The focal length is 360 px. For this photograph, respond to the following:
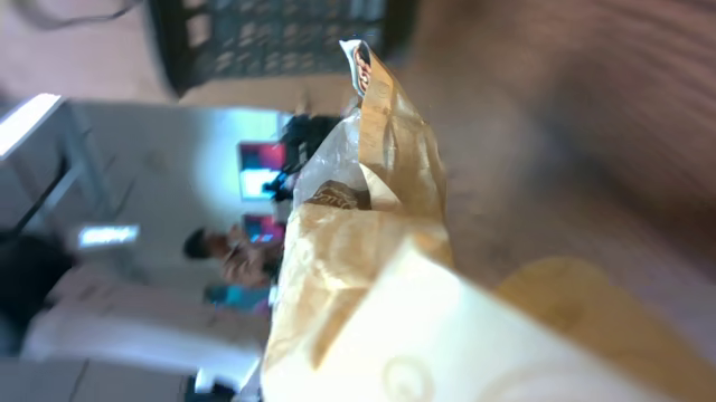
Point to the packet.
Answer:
(358, 223)

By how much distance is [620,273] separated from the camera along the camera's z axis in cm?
15.7

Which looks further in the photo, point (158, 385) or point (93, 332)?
point (158, 385)

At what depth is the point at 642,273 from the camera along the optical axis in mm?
147

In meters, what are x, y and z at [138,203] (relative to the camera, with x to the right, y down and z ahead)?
(-2.345, 0.050, 3.902)

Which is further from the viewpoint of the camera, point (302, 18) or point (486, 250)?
point (302, 18)

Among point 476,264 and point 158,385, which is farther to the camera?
point 158,385

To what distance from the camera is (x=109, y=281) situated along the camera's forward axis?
1.049ft

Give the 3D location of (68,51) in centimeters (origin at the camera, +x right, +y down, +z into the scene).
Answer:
(-52.0, -26.8, 65.3)

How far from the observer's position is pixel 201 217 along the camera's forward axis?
3.93 meters

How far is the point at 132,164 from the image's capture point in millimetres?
3684

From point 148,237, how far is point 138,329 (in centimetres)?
436.7

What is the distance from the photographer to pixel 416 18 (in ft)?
1.34

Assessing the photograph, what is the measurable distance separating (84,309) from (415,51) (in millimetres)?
405

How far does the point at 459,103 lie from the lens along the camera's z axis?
0.30m

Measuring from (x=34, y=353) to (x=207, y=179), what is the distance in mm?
3656

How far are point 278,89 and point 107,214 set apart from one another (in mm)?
4156

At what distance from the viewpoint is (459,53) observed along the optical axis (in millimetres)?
308
